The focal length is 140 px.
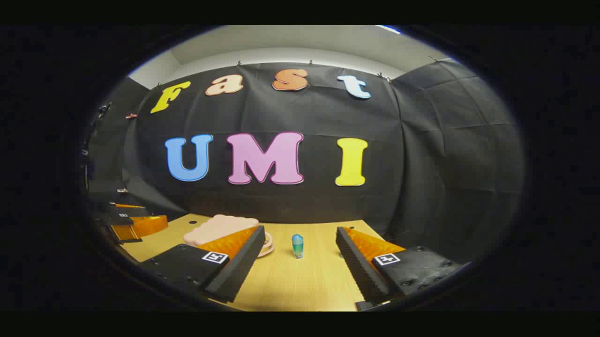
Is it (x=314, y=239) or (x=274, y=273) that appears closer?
(x=274, y=273)

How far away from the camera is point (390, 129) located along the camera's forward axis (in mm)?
650

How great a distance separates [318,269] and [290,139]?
0.609 metres

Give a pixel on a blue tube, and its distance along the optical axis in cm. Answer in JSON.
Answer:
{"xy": [297, 246], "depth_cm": 40.6}

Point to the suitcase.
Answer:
(220,229)

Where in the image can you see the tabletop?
(290, 290)

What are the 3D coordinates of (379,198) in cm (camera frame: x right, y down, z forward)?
(46.7, 12.3, 73.0)

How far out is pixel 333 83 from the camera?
573mm

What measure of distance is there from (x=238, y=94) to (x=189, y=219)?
863 mm

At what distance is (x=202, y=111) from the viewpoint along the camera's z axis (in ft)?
1.717

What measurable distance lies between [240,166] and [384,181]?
2.523ft

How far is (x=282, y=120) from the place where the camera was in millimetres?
599

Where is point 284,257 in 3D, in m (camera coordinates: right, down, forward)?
(-0.062, 0.339, 0.461)

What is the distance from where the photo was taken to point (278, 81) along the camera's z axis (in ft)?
1.800

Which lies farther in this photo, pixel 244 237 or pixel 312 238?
pixel 312 238

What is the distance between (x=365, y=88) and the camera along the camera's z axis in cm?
58.4

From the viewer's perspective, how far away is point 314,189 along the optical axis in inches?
26.98

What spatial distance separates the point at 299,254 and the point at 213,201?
0.553 meters

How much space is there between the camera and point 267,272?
36.1 cm

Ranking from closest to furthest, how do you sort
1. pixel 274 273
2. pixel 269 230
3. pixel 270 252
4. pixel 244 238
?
pixel 244 238 → pixel 274 273 → pixel 270 252 → pixel 269 230
